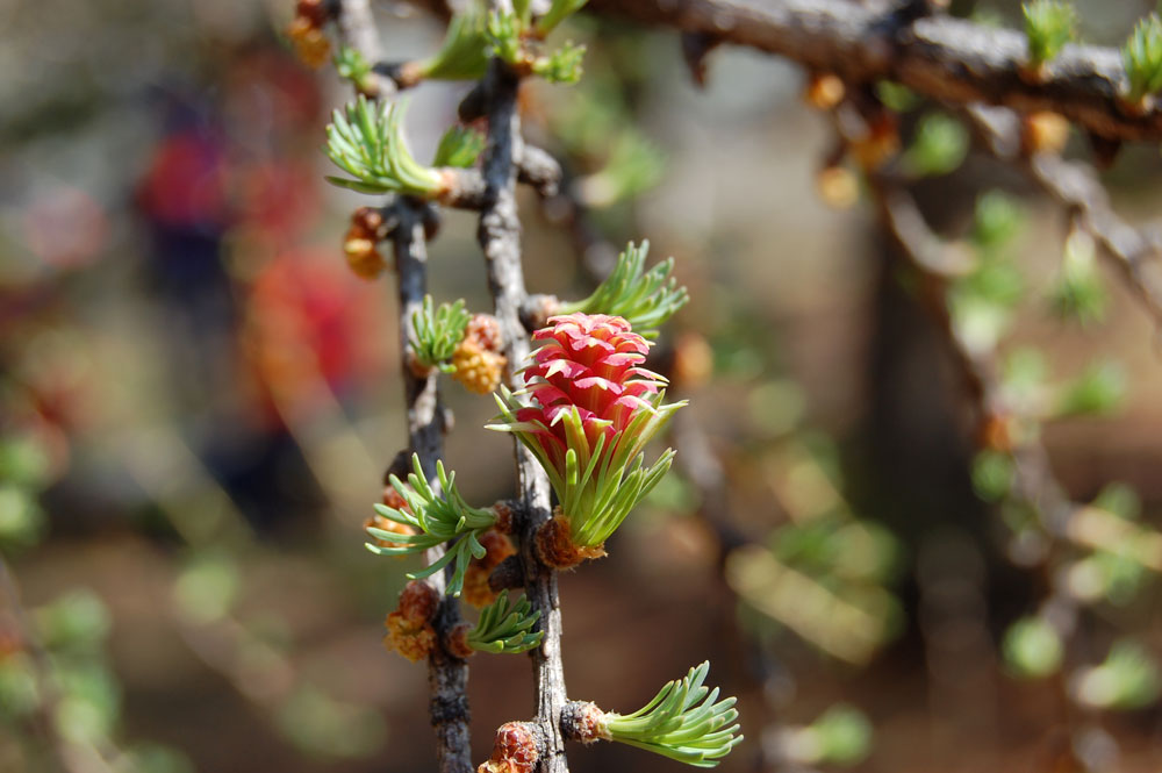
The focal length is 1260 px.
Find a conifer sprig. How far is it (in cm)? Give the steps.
Location: (434, 524)
Edge pixels: (389, 479), (482, 557)
Size in the image = sqrt((482 - 389)^2 + (557 - 479)^2) = 121 px
Physical size: about 1.2 cm
Depth = focal length * physical size / size in the image = 1260 * 1.2 / 121 = 12.5 cm
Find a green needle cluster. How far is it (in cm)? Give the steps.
Location: (595, 465)
Edge pixels: (486, 428), (655, 484)
Size in the image = sqrt((655 - 486)^2 + (484 - 428)^2) = 178 px
Physical size: about 1.7 cm
Depth = focal length * physical size / size in the image = 1260 * 1.7 / 178 = 12.0 cm
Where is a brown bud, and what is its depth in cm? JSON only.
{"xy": [486, 568], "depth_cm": 13.7}
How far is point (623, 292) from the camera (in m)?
0.138
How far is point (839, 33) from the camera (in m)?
0.177
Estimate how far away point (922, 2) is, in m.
0.171
